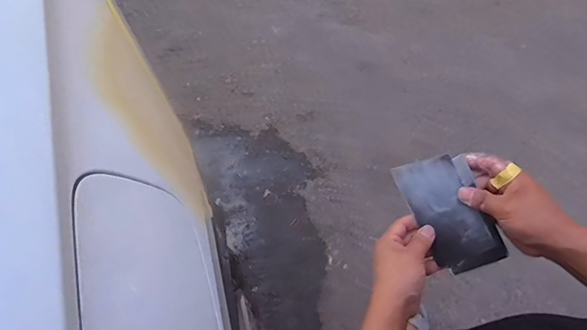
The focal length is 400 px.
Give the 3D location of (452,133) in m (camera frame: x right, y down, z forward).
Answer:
(0.672, -0.133, 1.683)

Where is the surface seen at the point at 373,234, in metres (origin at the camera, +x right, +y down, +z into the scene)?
(0.293, 0.253, 1.460)

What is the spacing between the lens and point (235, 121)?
1.70m

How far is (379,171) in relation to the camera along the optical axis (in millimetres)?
1559

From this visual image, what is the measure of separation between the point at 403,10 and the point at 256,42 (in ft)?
2.45

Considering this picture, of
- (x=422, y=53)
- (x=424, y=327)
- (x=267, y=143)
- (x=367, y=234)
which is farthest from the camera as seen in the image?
(x=422, y=53)

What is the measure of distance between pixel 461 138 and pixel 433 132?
4.79 inches

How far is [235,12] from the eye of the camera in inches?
78.51

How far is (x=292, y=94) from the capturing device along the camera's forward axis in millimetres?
1753

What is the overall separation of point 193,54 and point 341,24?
0.74 meters

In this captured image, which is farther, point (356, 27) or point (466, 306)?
point (356, 27)

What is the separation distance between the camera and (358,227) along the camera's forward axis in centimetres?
147.3

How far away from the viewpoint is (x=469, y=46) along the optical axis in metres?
1.88

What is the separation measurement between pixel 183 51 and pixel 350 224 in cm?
112.9

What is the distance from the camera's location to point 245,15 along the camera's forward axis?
1981mm

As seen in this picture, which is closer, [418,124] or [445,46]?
[418,124]

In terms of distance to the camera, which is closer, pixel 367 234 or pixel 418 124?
pixel 367 234

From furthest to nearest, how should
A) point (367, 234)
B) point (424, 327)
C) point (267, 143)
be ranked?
1. point (267, 143)
2. point (367, 234)
3. point (424, 327)

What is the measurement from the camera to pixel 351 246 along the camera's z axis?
1.44m

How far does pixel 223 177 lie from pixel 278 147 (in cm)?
27.1

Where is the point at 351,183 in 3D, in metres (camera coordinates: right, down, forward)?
(0.227, 0.071, 1.545)

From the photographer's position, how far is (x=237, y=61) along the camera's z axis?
6.121 feet

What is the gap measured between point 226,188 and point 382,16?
1.18m
